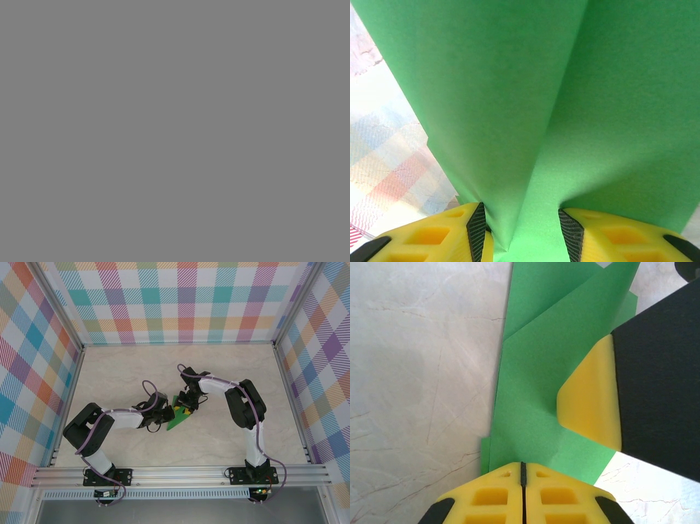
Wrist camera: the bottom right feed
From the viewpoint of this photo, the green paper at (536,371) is 10.1 cm away.
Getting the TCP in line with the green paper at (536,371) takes 0.6 cm to the right and 3.7 cm up.
